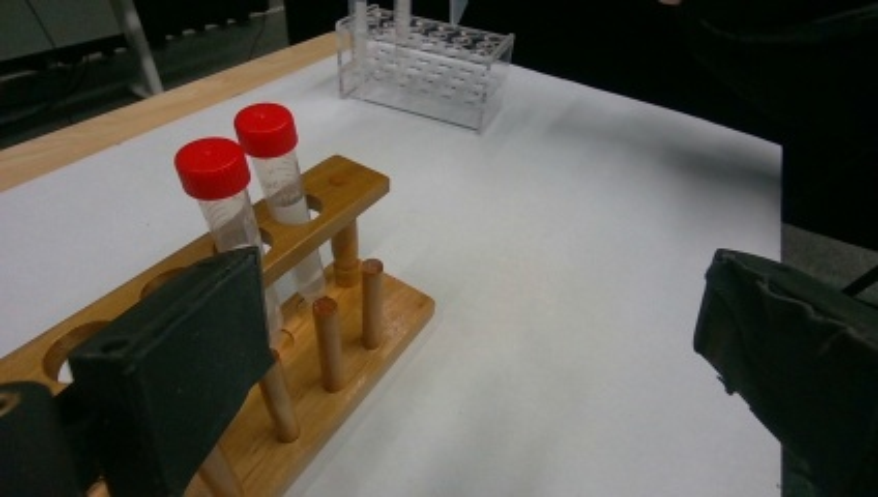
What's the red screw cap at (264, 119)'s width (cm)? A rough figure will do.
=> 2
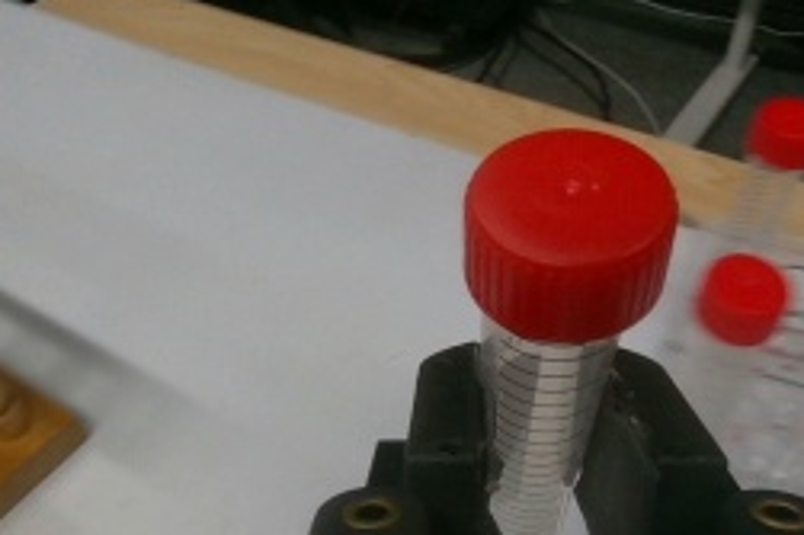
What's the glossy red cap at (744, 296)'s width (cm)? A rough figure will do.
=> 2
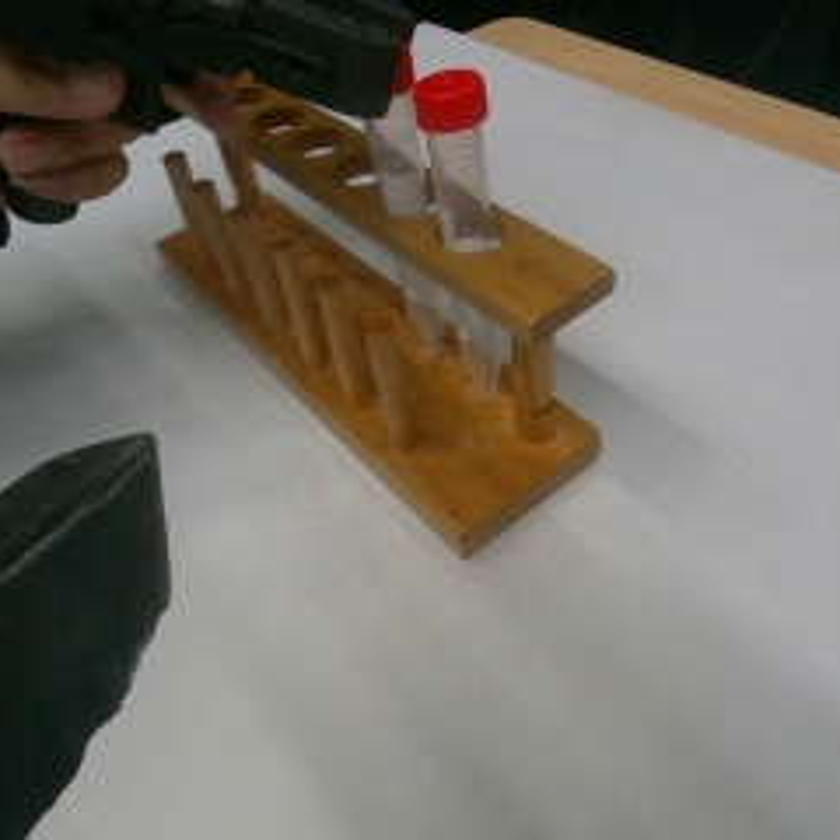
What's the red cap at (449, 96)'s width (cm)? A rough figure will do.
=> 2
